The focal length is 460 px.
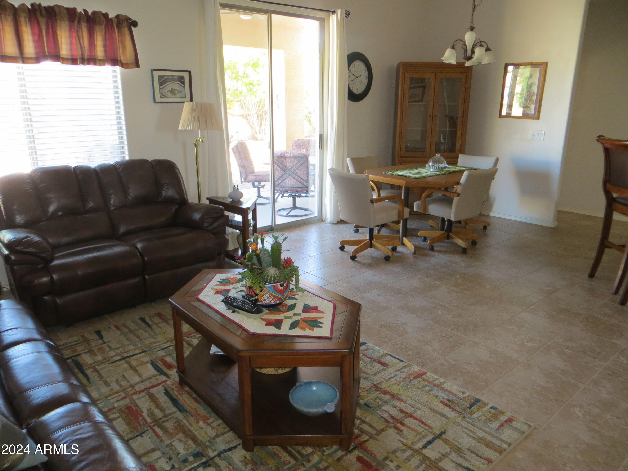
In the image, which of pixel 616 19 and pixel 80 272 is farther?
pixel 616 19

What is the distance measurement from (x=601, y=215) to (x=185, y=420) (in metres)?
6.00

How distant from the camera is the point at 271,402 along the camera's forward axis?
214 cm

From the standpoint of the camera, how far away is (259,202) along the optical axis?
537cm

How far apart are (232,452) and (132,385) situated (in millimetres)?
781

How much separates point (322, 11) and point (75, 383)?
4.79 meters

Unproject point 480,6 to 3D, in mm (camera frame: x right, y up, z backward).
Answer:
(2117, 2919, -5852)

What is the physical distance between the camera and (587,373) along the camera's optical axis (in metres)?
2.61

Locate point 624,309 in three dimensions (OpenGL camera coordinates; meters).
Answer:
(2.31, -0.55, -3.41)

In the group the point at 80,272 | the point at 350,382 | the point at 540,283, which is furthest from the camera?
the point at 540,283

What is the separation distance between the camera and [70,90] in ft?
12.4

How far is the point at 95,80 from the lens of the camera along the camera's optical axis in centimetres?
389

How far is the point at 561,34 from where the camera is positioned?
5211 mm

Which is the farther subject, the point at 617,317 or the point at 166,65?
the point at 166,65

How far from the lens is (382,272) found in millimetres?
4168

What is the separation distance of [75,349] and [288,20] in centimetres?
399

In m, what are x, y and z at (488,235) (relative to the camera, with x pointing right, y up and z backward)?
(2.03, 0.00, -5.34)

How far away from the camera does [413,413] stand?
2244 millimetres

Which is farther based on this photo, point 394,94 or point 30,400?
point 394,94

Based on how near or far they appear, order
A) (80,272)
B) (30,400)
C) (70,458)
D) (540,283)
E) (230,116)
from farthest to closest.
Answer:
(230,116), (540,283), (80,272), (30,400), (70,458)

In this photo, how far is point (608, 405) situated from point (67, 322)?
10.5 ft

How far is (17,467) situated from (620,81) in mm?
6798

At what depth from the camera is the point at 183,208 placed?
3.92 metres
